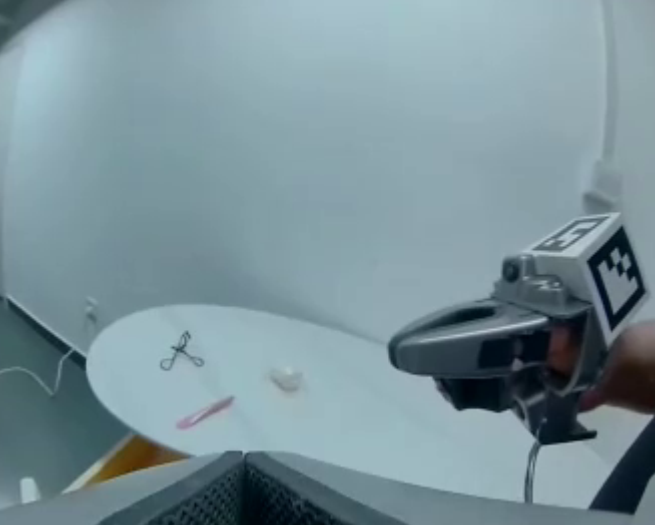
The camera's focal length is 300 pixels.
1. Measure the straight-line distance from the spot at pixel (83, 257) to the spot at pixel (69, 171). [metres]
0.466
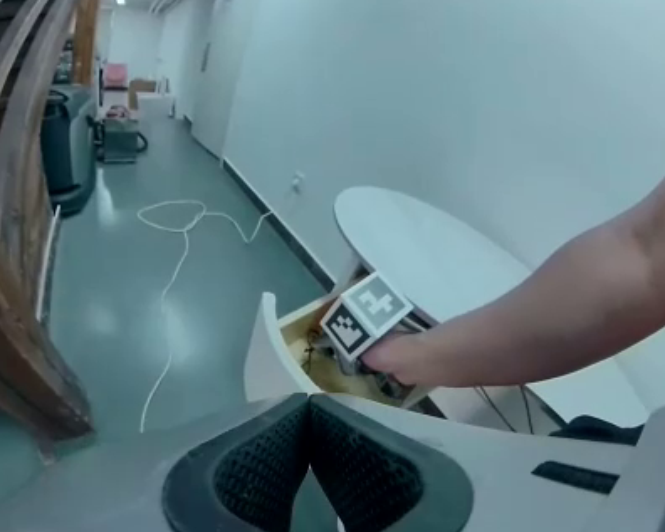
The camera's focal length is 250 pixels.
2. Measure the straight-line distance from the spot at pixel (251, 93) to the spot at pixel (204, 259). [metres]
1.414
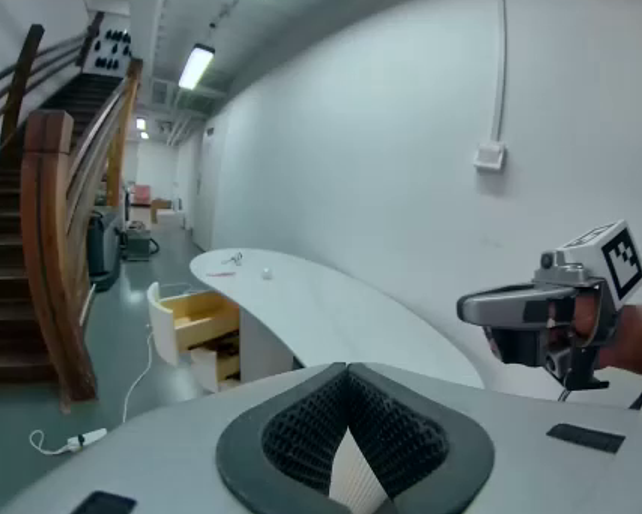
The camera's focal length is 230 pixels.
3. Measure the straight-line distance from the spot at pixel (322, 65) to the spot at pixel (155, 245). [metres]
3.153
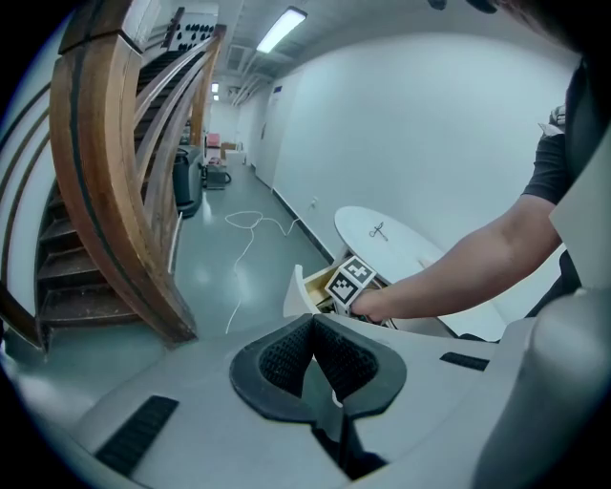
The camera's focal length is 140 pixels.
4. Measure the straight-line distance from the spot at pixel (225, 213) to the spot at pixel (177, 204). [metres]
0.567
